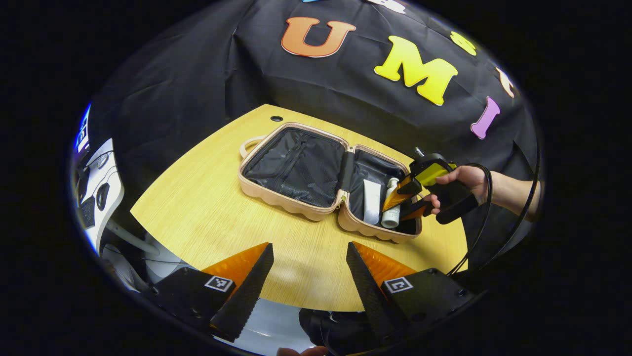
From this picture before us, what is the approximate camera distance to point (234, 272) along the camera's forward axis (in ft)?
0.257

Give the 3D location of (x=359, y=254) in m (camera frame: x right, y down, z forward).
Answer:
(0.037, 0.072, 0.115)

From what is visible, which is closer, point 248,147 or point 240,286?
point 240,286

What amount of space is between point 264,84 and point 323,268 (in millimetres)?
744

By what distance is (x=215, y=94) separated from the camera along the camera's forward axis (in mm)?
464

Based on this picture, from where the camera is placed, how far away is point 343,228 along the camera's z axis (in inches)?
11.60

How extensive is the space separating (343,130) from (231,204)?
21.44 inches

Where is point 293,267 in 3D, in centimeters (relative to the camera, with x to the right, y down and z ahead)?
(-3.7, 17.0, 22.6)

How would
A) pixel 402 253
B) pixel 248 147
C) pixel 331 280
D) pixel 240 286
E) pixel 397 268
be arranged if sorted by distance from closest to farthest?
pixel 240 286, pixel 397 268, pixel 331 280, pixel 402 253, pixel 248 147

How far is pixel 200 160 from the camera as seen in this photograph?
1.018ft

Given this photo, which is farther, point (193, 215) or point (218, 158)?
point (218, 158)

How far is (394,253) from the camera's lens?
290 millimetres

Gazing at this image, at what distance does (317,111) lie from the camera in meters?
0.610

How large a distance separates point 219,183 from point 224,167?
0.179 ft

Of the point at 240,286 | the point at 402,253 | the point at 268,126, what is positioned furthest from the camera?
the point at 268,126

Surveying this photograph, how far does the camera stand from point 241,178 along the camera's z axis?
25.9 cm

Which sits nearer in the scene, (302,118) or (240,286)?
(240,286)

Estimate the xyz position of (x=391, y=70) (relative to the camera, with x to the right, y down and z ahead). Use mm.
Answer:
(287, -465, 396)

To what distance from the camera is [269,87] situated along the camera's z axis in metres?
0.544

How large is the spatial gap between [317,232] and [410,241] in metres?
0.257

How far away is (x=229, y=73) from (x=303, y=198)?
66.9cm

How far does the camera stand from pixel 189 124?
1.506ft

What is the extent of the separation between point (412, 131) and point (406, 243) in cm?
52.5
